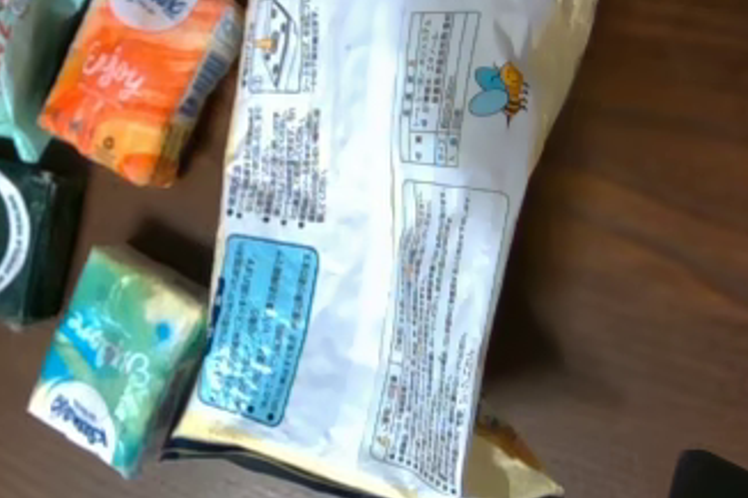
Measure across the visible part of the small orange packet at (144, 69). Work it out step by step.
Physical size ≈ 5.3 cm
Opposite edges: (77, 36), (203, 98)
Apparent size = √((203 - 77)² + (98 - 36)²) = 140 px
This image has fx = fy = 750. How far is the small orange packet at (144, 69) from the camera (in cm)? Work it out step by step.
Depth = focal length × physical size / apparent size = 750 × 5.3 / 140 = 28.4 cm
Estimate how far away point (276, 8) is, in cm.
24.0
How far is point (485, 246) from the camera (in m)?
0.19
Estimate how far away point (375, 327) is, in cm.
22.7
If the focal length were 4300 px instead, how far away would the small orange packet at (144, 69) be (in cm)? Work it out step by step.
Depth = focal length × physical size / apparent size = 4300 × 5.3 / 140 = 162.8 cm
